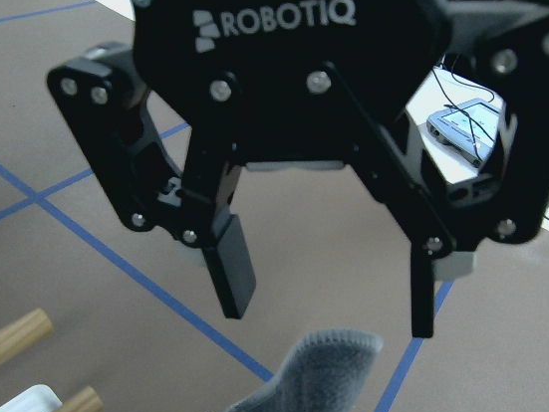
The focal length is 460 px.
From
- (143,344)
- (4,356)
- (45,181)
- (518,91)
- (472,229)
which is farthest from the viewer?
(45,181)

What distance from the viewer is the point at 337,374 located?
0.514 feet

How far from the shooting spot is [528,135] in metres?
0.114

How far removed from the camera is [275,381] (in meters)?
0.169

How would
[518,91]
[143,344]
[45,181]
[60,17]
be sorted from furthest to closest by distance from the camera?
1. [60,17]
2. [45,181]
3. [143,344]
4. [518,91]

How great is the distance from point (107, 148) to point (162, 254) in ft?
1.104

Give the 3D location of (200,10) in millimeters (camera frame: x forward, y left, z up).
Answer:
(116, 18, 49)

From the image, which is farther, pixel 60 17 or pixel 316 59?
pixel 60 17

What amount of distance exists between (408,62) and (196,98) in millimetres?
57

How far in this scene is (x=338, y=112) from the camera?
0.124 metres

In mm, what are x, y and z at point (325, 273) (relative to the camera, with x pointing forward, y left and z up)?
(488, -54, -72)

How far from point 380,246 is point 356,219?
0.157 ft

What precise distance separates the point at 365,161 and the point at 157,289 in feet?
1.138

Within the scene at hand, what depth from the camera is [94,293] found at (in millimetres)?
420

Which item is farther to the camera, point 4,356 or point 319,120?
point 4,356

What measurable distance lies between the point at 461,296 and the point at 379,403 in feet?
0.571

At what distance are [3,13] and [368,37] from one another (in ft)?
2.910

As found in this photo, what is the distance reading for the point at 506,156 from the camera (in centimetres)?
12.1

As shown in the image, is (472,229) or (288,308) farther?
(288,308)

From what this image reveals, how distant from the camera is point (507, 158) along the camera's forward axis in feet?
0.393

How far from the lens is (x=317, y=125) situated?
0.127 m

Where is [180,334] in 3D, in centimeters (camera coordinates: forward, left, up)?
(40.4, 8.2, -11.4)

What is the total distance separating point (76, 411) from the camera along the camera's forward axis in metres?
0.242
